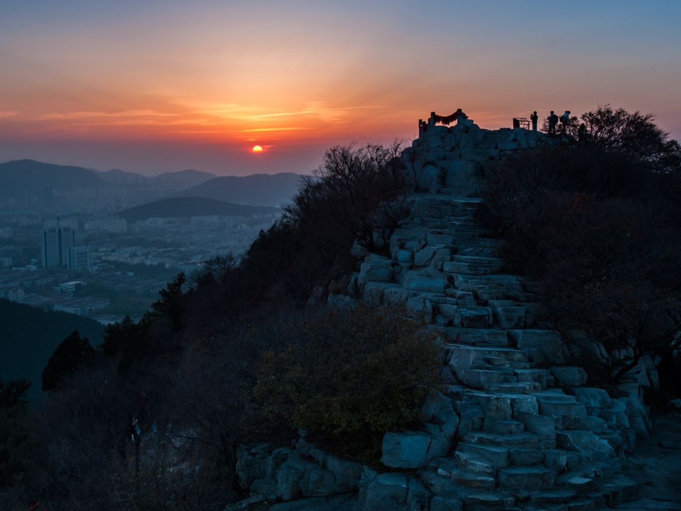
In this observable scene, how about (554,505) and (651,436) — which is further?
(651,436)

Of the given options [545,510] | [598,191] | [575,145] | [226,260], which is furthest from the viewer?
[226,260]

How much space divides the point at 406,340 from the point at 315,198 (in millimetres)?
15331

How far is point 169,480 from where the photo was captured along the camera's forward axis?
1127 cm

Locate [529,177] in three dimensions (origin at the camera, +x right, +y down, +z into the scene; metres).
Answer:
(7.02, -2.87, 22.29)

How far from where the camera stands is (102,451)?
702 inches

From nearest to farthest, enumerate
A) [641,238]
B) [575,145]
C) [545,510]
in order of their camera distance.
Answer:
[545,510] < [641,238] < [575,145]

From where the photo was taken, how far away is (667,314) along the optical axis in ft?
47.5

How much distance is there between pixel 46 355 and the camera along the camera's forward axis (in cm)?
6237

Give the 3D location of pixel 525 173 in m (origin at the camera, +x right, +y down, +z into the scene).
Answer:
(6.98, -3.08, 22.68)

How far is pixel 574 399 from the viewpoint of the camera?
12.3 m

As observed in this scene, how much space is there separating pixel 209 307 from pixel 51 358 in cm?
1083

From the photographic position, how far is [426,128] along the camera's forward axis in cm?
3286

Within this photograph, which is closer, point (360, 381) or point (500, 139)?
point (360, 381)

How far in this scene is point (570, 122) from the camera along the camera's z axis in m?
30.9

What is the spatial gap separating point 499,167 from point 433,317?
11.8m

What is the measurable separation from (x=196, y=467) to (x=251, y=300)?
13.5 metres

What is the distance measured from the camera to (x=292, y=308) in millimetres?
20437

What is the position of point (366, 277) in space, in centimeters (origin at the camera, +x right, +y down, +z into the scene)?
(86, 71, 1957)

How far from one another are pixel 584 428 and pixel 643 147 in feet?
71.8

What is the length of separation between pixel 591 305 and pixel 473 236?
24.9 ft

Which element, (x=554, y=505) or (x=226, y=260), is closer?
(x=554, y=505)

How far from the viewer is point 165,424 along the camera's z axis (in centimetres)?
1808
